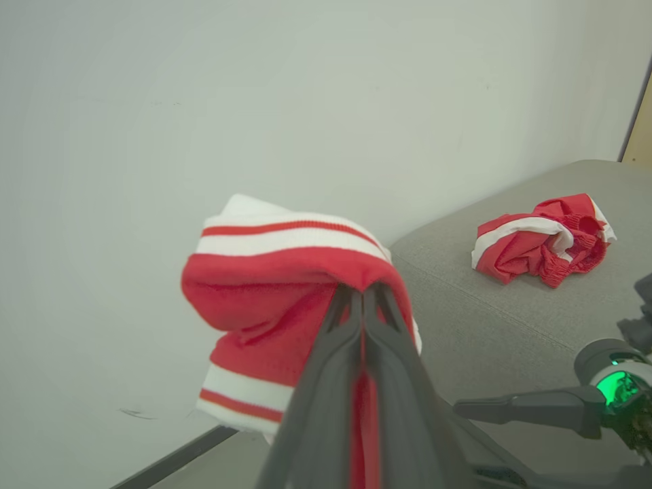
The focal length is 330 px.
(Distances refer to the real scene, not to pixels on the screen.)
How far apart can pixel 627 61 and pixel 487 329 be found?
4.563ft

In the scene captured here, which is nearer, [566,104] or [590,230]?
[590,230]

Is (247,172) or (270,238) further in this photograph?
(247,172)

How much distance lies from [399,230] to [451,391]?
330 mm

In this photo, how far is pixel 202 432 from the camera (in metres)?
0.634

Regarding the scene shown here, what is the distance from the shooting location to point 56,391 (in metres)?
0.454

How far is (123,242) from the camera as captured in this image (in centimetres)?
42.8

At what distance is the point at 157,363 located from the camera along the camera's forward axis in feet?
1.716

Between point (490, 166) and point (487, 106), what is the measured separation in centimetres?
17.0

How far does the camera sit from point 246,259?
10.9 cm

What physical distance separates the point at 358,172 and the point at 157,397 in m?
0.485

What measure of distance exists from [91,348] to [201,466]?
0.313 m

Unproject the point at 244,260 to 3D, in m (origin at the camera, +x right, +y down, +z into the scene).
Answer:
(-0.025, 0.005, 0.109)

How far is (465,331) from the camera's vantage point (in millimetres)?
488

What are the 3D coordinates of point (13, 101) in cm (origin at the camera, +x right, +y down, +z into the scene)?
(-28.9, -13.2, 32.2)

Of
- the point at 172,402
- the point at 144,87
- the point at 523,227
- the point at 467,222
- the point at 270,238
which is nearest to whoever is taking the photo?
the point at 270,238

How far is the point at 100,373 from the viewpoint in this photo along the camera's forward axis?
0.479 m

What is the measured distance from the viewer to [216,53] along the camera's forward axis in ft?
1.288

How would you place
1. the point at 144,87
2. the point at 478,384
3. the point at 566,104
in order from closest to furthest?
the point at 144,87 < the point at 478,384 < the point at 566,104

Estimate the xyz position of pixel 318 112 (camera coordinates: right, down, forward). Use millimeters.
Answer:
(-10, -197, 493)

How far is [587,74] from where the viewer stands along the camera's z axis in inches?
36.57

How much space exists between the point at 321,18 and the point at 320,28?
0.037ft

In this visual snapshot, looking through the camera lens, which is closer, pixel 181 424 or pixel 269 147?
pixel 269 147
